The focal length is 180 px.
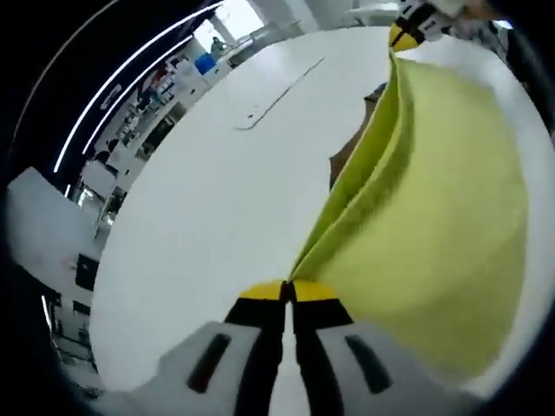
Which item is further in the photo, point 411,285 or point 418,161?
point 418,161

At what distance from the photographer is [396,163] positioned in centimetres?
13.3

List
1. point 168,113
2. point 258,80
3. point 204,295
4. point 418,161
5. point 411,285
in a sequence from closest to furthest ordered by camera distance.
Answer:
point 411,285 < point 418,161 < point 204,295 < point 258,80 < point 168,113

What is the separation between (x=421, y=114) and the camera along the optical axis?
145mm

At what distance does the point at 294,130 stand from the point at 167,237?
0.820ft

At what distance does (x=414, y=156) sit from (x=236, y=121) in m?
0.314

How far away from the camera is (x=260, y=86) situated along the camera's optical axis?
15.28 inches

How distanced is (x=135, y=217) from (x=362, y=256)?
510mm

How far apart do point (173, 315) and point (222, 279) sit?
10.2 centimetres

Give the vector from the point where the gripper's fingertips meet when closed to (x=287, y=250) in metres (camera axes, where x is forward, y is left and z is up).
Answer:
(0.029, -0.004, 0.010)

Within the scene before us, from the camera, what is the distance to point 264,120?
0.281 metres

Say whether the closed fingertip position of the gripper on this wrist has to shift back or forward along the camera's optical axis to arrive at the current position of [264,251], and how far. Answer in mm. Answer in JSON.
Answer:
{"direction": "forward", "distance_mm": 38}

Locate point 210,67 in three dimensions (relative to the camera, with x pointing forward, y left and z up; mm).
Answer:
(1574, 886, 1601)

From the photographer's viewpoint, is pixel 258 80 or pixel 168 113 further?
pixel 168 113

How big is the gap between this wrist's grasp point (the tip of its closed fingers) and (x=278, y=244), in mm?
38

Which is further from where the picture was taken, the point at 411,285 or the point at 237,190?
the point at 237,190

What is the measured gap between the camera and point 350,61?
0.288 meters

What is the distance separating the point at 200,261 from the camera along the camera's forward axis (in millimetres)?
189

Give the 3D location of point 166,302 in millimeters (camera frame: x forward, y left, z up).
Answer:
(180, 162, -135)

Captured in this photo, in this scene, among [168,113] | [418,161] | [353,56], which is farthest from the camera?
[168,113]

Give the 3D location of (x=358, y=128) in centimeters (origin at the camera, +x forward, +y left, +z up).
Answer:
(18.6, -8.4, 8.6)

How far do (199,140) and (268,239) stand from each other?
0.319 meters

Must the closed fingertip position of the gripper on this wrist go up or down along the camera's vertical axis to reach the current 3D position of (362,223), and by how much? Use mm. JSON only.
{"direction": "up", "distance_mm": 36}

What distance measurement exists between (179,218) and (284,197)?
17.9 cm

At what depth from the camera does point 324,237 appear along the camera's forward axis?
0.129 meters

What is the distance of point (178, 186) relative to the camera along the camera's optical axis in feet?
1.002

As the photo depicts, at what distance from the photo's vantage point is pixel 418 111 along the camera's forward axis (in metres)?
0.148
